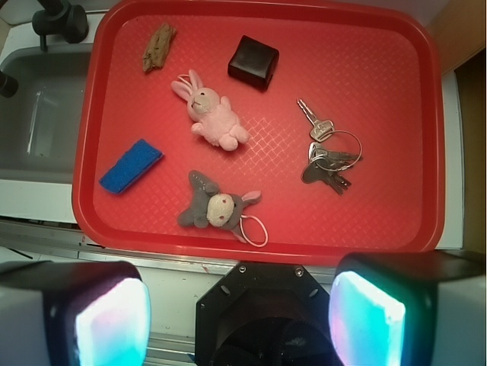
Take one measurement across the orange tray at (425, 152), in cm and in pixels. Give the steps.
Physical span ≈ 41.5 cm
Edge pixels: (80, 125), (442, 136)
Span in pixels = sqrt((442 - 80)^2 + (136 - 125)^2) = 362 px
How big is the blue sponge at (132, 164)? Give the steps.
Physical span ≈ 6.8 cm
Edge pixels: (107, 189), (152, 146)
Span in pixels = sqrt((152 - 107)^2 + (189 - 146)^2) = 62 px
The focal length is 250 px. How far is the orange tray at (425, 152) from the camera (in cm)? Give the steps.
Depth = focal length * physical span / span in pixels = 250 * 41.5 / 362 = 28.7 cm
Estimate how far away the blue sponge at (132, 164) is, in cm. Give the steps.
Depth = focal length * physical span / span in pixels = 250 * 6.8 / 62 = 27.4 cm
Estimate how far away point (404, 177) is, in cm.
27.8
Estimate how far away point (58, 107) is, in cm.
32.9
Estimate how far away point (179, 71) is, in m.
0.296
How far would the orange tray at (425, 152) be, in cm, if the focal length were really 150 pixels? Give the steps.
Depth = focal length * physical span / span in pixels = 150 * 41.5 / 362 = 17.2 cm
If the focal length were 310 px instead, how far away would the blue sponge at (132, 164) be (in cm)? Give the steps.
Depth = focal length * physical span / span in pixels = 310 * 6.8 / 62 = 34.0 cm
